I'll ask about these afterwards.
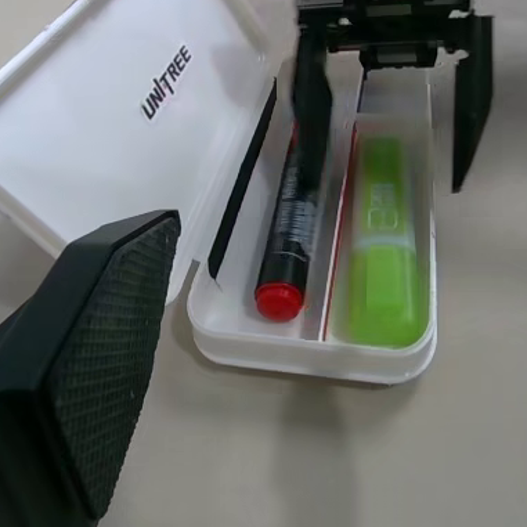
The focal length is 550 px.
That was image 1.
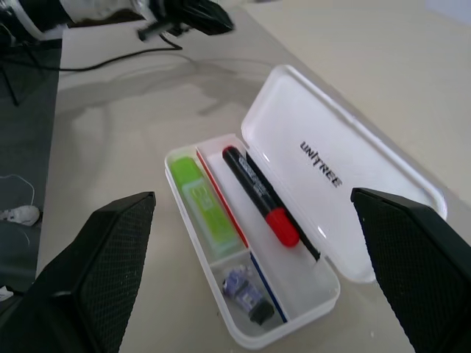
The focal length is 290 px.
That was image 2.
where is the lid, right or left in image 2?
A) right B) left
A
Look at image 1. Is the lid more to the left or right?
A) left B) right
A
